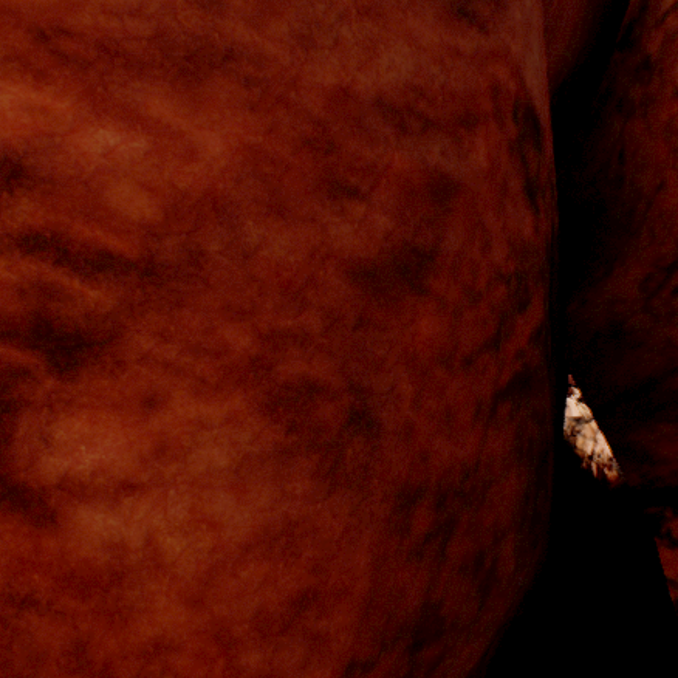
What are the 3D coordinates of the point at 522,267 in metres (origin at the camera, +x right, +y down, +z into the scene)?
(1.00, -0.38, 2.61)

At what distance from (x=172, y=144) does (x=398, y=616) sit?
6.88 feet

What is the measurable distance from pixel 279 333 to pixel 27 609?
1.21 m

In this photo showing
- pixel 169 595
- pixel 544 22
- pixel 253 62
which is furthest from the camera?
pixel 544 22

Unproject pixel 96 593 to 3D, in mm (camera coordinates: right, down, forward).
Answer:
(-793, 846, 1686)

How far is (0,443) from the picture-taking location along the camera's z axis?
163 centimetres

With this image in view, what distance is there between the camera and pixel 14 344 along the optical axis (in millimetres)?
1637

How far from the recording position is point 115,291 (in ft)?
5.66

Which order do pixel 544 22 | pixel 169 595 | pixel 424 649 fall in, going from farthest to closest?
pixel 544 22 > pixel 424 649 > pixel 169 595

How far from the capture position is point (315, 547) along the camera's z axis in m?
1.83

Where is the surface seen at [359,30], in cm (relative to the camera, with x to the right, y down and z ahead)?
(9, -126, 205)

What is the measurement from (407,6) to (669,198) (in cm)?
322

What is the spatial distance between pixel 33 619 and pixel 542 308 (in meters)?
2.76

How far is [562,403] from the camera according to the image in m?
4.97

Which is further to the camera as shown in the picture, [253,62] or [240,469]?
[253,62]

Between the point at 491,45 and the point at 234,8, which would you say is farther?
the point at 491,45

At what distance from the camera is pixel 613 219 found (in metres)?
4.62

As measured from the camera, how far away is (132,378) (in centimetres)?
172

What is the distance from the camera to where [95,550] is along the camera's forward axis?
168cm

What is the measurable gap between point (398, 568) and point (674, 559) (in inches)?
123

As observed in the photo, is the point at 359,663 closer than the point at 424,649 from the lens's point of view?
Yes

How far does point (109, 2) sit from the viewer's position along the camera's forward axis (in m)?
1.86

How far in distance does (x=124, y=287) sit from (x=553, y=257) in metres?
2.97
